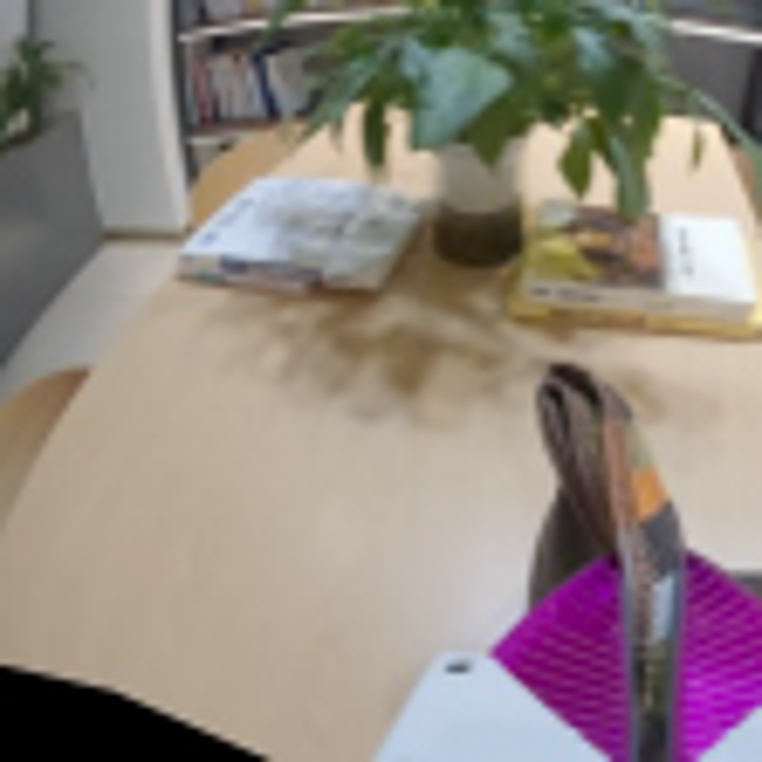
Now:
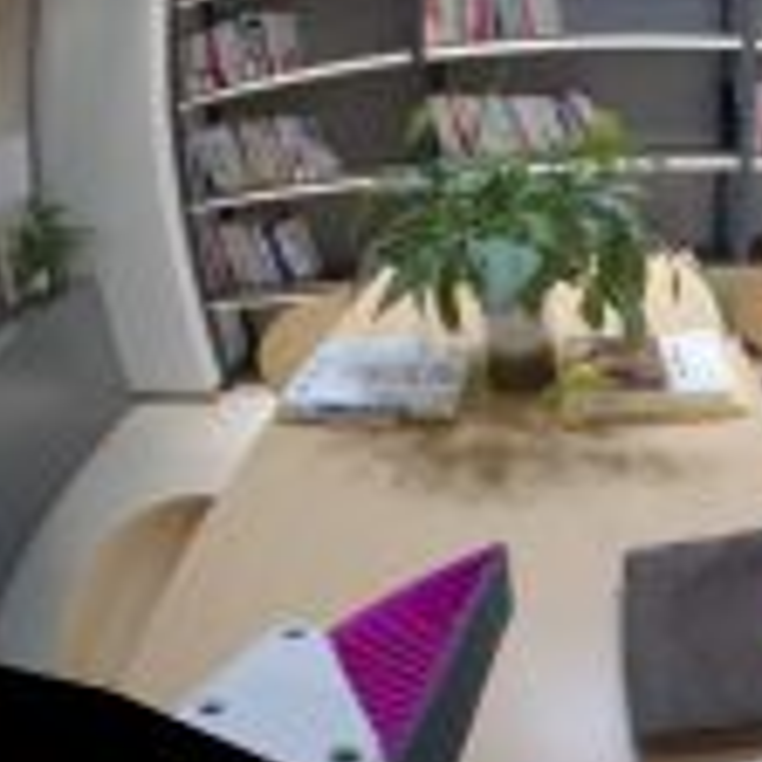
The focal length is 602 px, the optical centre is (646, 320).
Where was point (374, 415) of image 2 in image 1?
[281, 277]
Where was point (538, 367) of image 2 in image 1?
[499, 235]
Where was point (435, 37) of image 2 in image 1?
out of view
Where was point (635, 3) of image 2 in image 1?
out of view
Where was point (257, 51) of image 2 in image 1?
out of view
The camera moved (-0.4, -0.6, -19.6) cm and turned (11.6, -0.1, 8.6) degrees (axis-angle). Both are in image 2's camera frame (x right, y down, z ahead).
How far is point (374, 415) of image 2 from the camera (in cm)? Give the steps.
Same point in image 1: (281, 277)
Lens distortion: too large to triangulate
Depth ≈ 68.9 cm
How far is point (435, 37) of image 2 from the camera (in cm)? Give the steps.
Same point in image 1: out of view, so can't triangulate
Depth ≈ 177.1 cm
